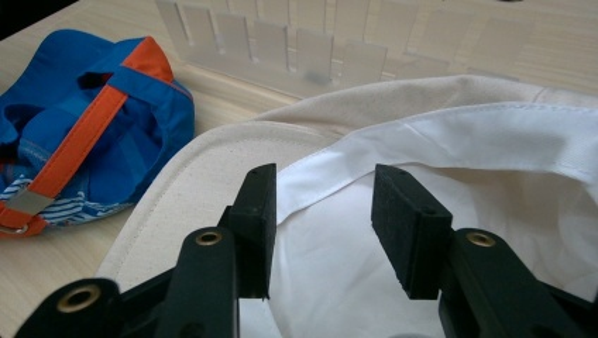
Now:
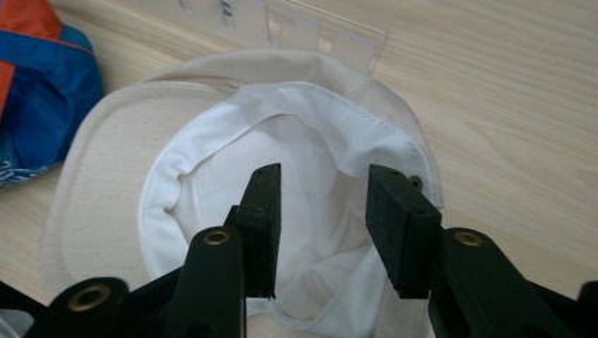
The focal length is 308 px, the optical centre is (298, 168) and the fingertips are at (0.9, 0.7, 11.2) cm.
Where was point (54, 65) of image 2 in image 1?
[160, 102]
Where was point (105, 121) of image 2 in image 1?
[193, 160]
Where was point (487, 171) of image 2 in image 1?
out of view
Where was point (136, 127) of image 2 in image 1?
[225, 169]
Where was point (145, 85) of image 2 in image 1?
[247, 123]
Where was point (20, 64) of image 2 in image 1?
[132, 95]
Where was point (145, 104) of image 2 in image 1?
[241, 145]
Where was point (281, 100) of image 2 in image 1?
[401, 141]
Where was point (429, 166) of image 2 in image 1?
out of view
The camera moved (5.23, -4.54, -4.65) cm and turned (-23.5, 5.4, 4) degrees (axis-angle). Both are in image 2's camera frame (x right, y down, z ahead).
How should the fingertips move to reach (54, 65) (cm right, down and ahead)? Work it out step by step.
Same point in image 1: (160, 102)
Lens distortion: small
With the camera's turn undone = (160, 102) rotated by (23.5, -5.4, -4) degrees = (80, -47)
Parallax in y = -47 - 65 = -112 px
Pixels from centre = -47 - 168 = -215 px
Depth = (focal length · move down - pixels from centre · move ahead) / parallax = (308 · (-4.54) - (-215) · (-4.65)) / (-112) = (-1398.32 - 999.75) / (-112) = -2398.07 / (-112) = 21.4 cm
Right of the camera ≈ -17.2 cm
Down from the camera ≈ -7.3 cm
Offset = (right, down, depth) - fingertips = (-17.2, -7.3, 21.4) - (0.9, 0.7, 11.2) = (-18.1, -8.0, 10.2) cm
Between the fingers? no
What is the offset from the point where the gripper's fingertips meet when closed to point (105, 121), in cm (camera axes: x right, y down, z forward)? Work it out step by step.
Same point in image 1: (193, 160)
Lens distortion: small
With the camera's turn undone = (193, 160) rotated by (23.5, -5.4, -4) degrees = (141, 31)
Parallax in y = 31 - 121 = -90 px
Pixels from centre = 31 - 168 = -137 px
Depth = (focal length · move down - pixels from centre · move ahead) / parallax = (308 · (-4.54) - (-137) · (-4.65)) / (-90) = (-1398.32 - 637.05) / (-90) = -2035.37 / (-90) = 22.6 cm
Right of the camera ≈ -14.3 cm
Down from the camera ≈ -3.5 cm
Offset = (right, down, depth) - fingertips = (-14.3, -3.5, 22.6) - (0.9, 0.7, 11.2) = (-15.2, -4.2, 11.4) cm
Between the fingers? no
